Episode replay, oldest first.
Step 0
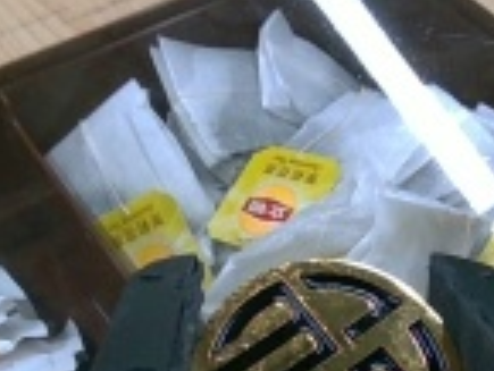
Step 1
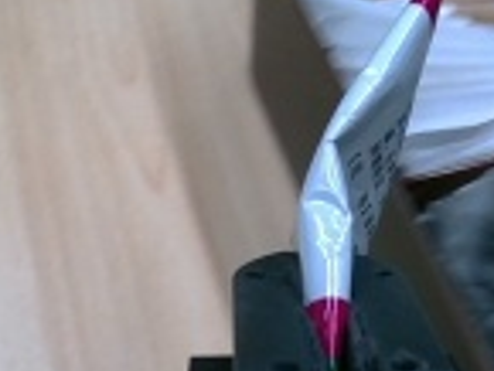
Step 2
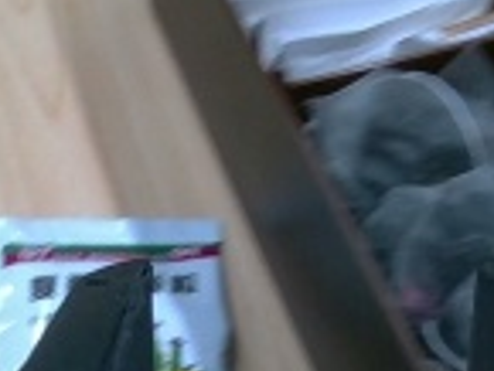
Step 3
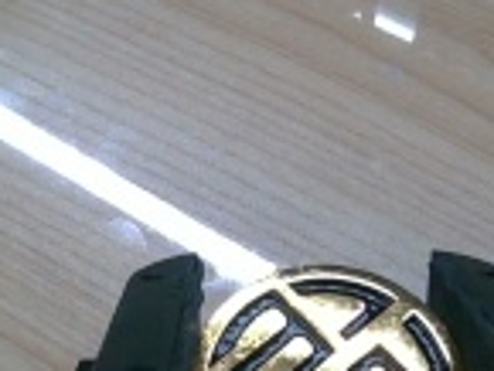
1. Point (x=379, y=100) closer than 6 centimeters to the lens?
no
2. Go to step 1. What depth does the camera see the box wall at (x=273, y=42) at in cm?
23.2
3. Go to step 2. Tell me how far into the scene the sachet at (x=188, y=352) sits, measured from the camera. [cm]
18.8
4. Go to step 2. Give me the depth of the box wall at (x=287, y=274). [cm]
19.1
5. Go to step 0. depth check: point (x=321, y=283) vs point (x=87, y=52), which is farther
point (x=87, y=52)
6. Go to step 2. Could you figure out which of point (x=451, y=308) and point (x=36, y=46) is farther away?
point (x=36, y=46)
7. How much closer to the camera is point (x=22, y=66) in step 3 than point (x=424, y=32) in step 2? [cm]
4.1
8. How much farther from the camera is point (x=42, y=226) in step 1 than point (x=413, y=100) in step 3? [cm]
8.5
